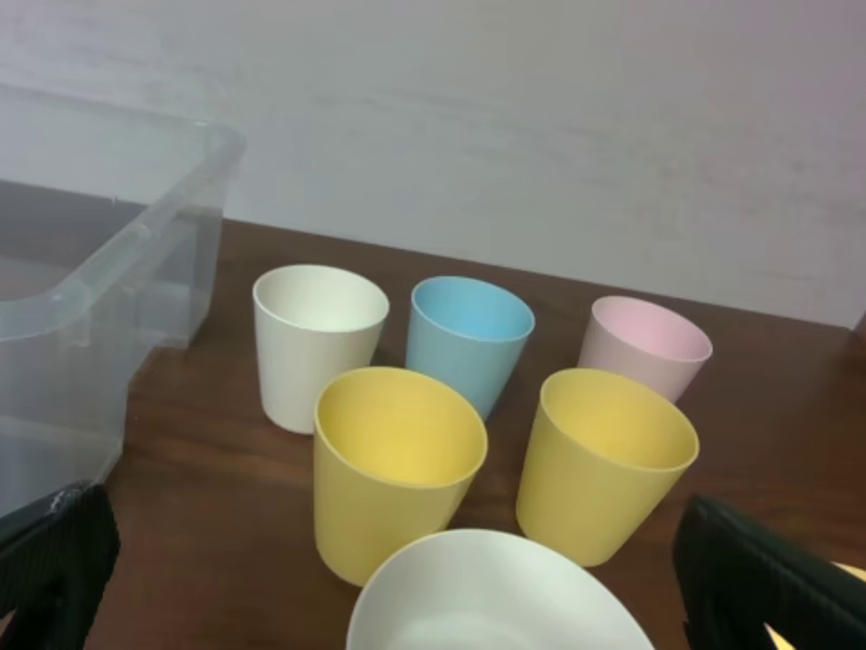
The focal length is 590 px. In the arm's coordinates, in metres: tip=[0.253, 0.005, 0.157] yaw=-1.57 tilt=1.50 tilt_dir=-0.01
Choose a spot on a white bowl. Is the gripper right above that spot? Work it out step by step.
White bowl: at (477, 589)
Spot straight below the gripper: below the image
Error right in the image ≈ 0.057 m
Error up in the image ≈ 0.100 m
Image right, in the arm's axes = (cos(yaw), sin(yaw)) = (cos(-1.57), sin(-1.57)) = (0.001, -1.000)
Image up, in the arm's axes = (-sin(yaw), cos(yaw)) = (1.000, 0.001)
Move = error right × image right + error up × image up = 0.057 × (0.001, -1.000) + 0.100 × (1.000, 0.001) = (0.100, -0.057) m
Goal = tip + move = (0.253, 0.005) + (0.100, -0.057) = (0.353, -0.052) m
Length of the move = √(0.100² + (-0.057)²) = 0.115 m
Lined up (within 0.02 m)? 0.115 ≥ 0.02, so no
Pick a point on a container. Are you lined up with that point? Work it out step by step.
Container: at (20, 204)
Spot straight below the gripper: below the image
Error right in the image ≈ -0.249 m
Error up in the image ≈ 0.328 m
Image right, in the arm's axes = (cos(yaw), sin(yaw)) = (cos(-1.57), sin(-1.57)) = (0.001, -1.000)
Image up, in the arm's axes = (-sin(yaw), cos(yaw)) = (1.000, 0.001)
Move = error right × image right + error up × image up = -0.249 × (0.001, -1.000) + 0.328 × (1.000, 0.001) = (0.328, 0.249) m
Goal = tip + move = (0.253, 0.005) + (0.328, 0.249) = (0.581, 0.254) m
Length of the move = √(0.328² + 0.249²) = 0.412 m
Lined up (within 0.02 m)? 0.412 ≥ 0.02, so no
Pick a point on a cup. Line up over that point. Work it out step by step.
Cup: at (630, 430)
Spot straight below the gripper: below the image
Error right in the image ≈ 0.146 m
Error up in the image ≈ 0.182 m
Image right, in the arm's axes = (cos(yaw), sin(yaw)) = (cos(-1.57), sin(-1.57)) = (0.001, -1.000)
Image up, in the arm's axes = (-sin(yaw), cos(yaw)) = (1.000, 0.001)
Move = error right × image right + error up × image up = 0.146 × (0.001, -1.000) + 0.182 × (1.000, 0.001) = (0.182, -0.146) m
Goal = tip + move = (0.253, 0.005) + (0.182, -0.146) = (0.435, -0.141) m
Length of the move = √(0.182² + (-0.146)²) = 0.233 m
Lined up before the move (within 0.02 m)? 0.233 ≥ 0.02, so no
